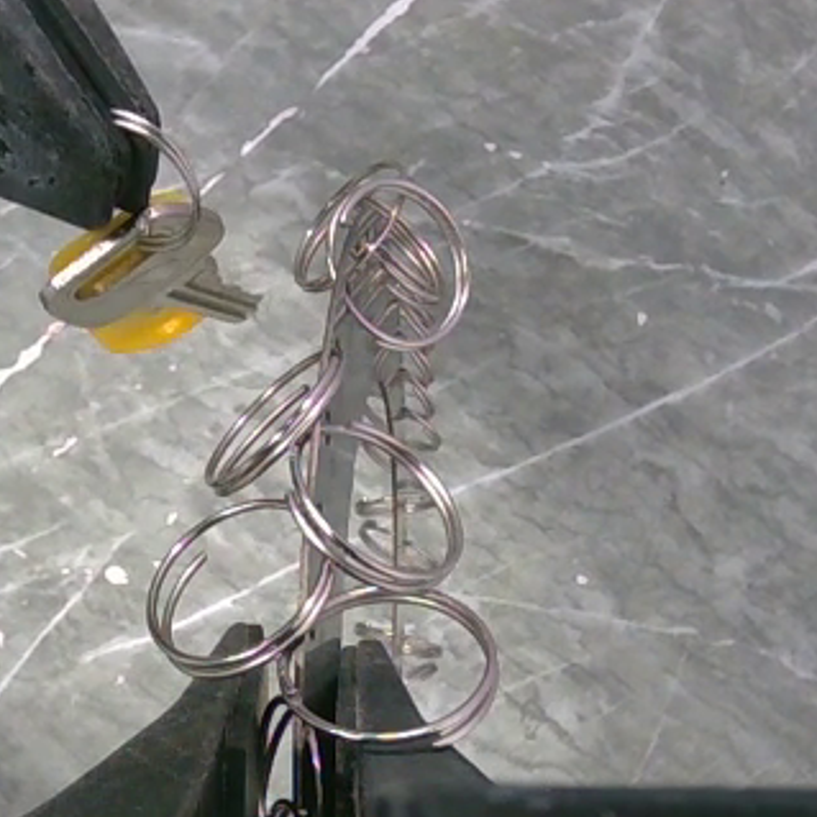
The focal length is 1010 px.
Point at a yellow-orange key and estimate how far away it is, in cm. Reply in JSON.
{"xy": [139, 280], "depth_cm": 13.1}
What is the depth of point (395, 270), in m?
0.152
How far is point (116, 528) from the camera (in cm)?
37.2
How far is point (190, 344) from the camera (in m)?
0.386
